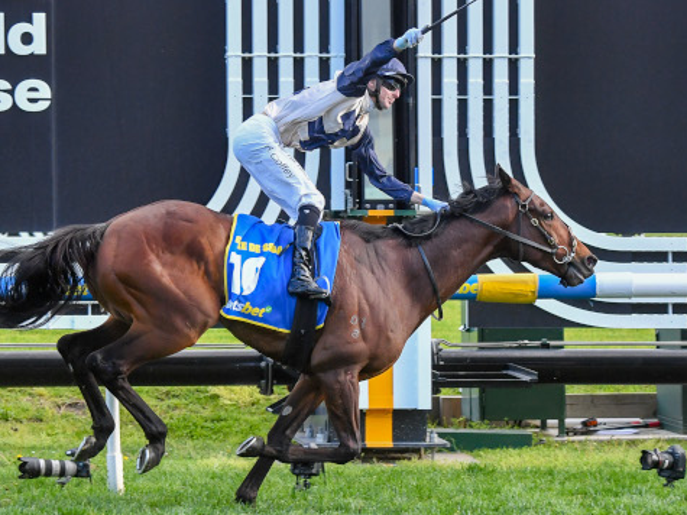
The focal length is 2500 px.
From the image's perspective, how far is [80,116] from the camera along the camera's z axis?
45.4 ft

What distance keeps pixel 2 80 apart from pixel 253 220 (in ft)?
11.1

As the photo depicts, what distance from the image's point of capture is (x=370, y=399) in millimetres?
13749

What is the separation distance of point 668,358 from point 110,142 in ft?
10.8

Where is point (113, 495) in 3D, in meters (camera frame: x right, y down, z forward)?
(-0.98, 1.02, 10.68)

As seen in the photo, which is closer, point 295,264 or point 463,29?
point 295,264

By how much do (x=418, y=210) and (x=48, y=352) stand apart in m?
2.39

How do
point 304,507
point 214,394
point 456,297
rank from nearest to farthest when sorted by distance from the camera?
point 304,507
point 456,297
point 214,394

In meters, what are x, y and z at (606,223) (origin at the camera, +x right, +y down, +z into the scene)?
(1.50, -0.19, 14.28)

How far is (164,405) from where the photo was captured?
1926 centimetres

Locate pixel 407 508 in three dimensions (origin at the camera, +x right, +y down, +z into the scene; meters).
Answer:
(0.26, 1.03, 10.23)

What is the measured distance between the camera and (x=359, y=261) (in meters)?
11.1

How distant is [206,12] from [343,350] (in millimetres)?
3873

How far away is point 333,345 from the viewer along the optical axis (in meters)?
10.6

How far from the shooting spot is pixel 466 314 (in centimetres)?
1491

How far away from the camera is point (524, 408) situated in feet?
59.2

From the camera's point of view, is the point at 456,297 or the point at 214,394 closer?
the point at 456,297

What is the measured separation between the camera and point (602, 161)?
14.3 meters

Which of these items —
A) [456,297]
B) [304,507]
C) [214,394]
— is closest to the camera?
[304,507]

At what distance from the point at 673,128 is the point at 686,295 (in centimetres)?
344

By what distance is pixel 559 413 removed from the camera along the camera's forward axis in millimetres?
18017

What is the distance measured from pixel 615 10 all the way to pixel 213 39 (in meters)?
2.32

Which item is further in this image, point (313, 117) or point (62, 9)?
point (62, 9)
